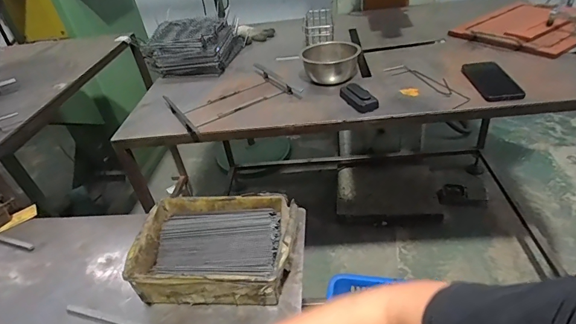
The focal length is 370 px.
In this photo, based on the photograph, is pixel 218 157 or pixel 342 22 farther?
pixel 218 157

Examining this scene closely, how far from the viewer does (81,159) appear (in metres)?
2.036

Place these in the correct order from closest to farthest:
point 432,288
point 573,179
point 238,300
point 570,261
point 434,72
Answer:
point 432,288, point 238,300, point 434,72, point 570,261, point 573,179

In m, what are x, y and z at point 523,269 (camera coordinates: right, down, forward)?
(0.835, 0.382, 1.320)

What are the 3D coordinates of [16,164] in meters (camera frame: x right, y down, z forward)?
(-1.071, 0.008, 1.467)

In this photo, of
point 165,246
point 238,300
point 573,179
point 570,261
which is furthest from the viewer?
point 573,179

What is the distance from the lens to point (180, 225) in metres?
0.669

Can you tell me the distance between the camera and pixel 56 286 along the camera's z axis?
647 mm

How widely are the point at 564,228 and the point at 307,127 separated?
1241 mm

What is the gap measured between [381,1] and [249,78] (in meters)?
0.671

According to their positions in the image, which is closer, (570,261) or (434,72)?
(434,72)

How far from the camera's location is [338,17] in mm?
1238

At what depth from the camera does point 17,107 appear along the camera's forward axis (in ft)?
2.971

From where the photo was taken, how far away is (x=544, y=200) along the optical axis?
155.7cm

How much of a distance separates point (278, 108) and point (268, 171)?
3.118ft

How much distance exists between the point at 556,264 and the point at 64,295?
1.469 m

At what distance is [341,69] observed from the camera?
0.897 m

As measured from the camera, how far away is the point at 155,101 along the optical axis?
37.49 inches

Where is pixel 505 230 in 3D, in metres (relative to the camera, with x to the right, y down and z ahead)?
(0.834, 0.261, 1.431)

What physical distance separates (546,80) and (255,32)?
2.878 ft

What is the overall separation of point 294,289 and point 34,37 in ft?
5.635

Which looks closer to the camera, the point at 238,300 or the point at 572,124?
the point at 238,300

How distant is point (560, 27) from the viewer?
933 millimetres
